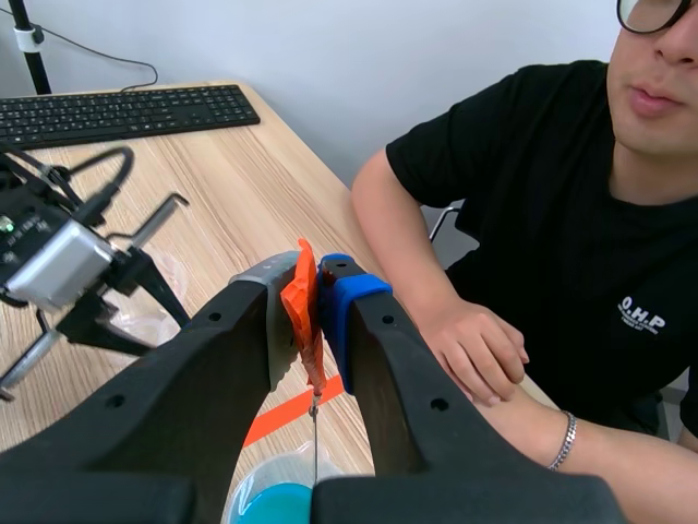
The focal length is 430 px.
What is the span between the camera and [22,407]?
0.37 meters

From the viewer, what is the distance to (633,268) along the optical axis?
49.5cm

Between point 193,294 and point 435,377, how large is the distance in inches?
18.57

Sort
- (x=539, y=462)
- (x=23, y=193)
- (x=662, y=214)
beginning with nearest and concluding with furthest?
(x=23, y=193), (x=539, y=462), (x=662, y=214)

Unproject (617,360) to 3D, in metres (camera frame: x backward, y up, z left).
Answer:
(-0.553, -0.132, -0.344)

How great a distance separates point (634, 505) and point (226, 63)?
3.050 ft

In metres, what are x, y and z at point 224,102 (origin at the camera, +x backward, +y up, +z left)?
(-0.767, 0.285, 0.237)

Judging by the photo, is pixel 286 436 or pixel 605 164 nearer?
pixel 286 436

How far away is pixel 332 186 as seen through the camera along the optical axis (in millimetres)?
694

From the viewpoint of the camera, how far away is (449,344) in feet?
1.41

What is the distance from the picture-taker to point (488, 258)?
654mm

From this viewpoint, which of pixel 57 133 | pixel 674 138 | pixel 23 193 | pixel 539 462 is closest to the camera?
pixel 23 193

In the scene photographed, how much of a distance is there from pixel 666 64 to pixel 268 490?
0.46 meters

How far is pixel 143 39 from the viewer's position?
832 millimetres

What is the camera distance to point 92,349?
423 mm

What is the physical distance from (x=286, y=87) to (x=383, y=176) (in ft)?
1.29

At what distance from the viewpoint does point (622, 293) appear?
51.0 centimetres

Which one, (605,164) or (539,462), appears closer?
(539,462)

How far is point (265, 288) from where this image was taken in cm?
9.9

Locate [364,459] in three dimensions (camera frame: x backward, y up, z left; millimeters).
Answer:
(-410, -192, -9)

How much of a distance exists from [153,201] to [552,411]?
552 millimetres

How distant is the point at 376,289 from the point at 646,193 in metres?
0.49

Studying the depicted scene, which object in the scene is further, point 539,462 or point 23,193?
point 539,462
